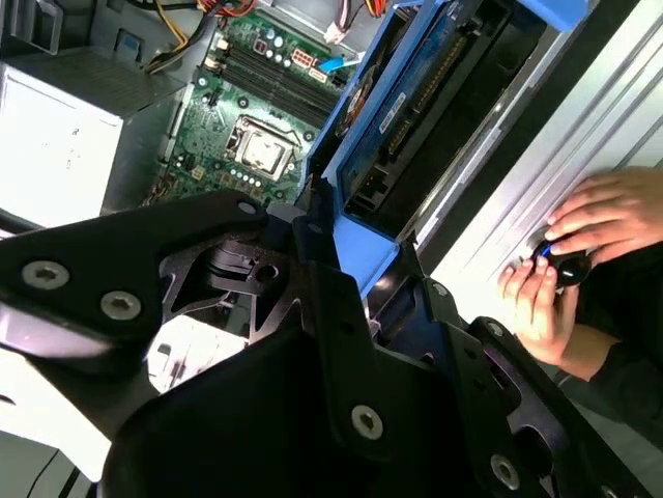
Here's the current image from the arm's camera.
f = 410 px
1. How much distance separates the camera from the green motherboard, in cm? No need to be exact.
Maybe 41cm.
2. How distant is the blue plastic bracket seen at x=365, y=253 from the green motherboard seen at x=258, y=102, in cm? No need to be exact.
It comes to 32cm.
